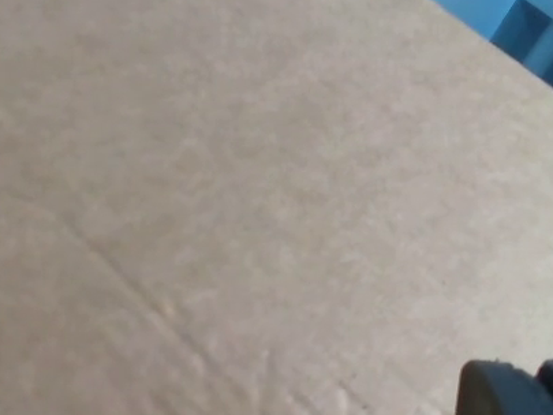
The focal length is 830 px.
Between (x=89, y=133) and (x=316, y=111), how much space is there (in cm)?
5.0

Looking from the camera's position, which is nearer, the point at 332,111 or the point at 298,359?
the point at 298,359

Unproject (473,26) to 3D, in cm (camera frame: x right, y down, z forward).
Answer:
(23.2, -21.4, 102.2)

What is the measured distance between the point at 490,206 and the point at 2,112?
0.096 meters

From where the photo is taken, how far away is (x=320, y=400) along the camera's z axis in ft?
0.405

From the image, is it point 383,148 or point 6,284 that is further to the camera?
point 383,148

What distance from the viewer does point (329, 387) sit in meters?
0.126

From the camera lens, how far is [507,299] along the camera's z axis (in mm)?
154

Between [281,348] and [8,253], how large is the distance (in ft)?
0.144

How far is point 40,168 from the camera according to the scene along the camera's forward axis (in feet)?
0.445

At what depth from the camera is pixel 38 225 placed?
0.418ft

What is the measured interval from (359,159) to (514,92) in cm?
5.7

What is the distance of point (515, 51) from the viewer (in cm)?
116.6

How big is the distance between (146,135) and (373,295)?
0.050 meters

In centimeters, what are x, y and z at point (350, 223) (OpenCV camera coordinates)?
(1.3, 0.3, 15.3)

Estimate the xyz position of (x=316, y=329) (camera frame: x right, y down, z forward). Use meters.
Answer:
(0.006, 0.020, 0.133)

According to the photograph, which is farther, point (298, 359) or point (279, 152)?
point (279, 152)

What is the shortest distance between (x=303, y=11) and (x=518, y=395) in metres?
0.117

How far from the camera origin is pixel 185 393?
4.56 inches

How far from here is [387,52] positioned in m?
0.197

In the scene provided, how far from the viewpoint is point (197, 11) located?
18.3 cm
